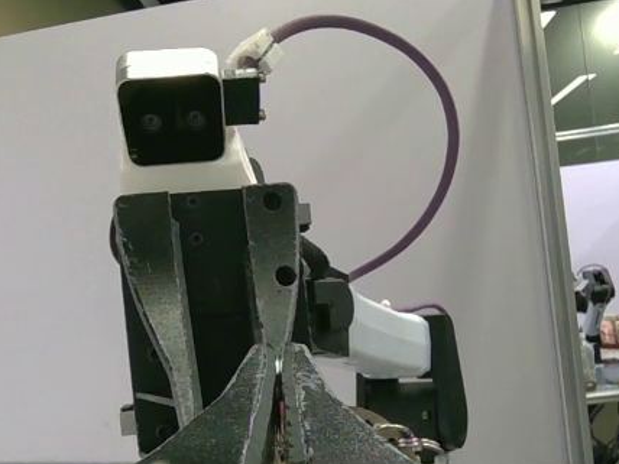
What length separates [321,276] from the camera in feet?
1.26

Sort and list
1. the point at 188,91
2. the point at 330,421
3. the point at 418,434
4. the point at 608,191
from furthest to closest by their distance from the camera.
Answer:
the point at 608,191 → the point at 418,434 → the point at 188,91 → the point at 330,421

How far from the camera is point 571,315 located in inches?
32.13

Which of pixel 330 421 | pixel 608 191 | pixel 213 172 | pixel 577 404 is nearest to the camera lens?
pixel 330 421

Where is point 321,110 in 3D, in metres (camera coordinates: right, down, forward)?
(0.015, -0.159, 0.846)

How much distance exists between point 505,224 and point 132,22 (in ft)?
1.86

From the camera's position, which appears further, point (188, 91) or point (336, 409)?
point (188, 91)

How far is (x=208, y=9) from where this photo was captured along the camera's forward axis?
857 mm

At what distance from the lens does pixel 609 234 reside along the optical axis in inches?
109.74

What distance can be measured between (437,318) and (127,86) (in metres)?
0.41

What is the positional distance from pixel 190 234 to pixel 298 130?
2.002ft

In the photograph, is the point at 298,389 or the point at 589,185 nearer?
the point at 298,389

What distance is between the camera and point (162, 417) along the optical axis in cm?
23.5

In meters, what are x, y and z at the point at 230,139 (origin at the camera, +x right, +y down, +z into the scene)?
(-0.035, -0.041, 0.282)

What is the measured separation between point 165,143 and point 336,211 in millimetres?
584

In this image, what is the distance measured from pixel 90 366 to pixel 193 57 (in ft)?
2.29

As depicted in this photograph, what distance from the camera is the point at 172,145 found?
10.56 inches

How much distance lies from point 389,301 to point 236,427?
755mm

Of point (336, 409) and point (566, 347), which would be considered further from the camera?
point (566, 347)

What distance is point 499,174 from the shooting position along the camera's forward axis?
832 millimetres

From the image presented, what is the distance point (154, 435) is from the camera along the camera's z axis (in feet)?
0.78

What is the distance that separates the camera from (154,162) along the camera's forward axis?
272mm

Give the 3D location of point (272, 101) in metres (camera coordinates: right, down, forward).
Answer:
(-0.050, -0.172, 0.850)
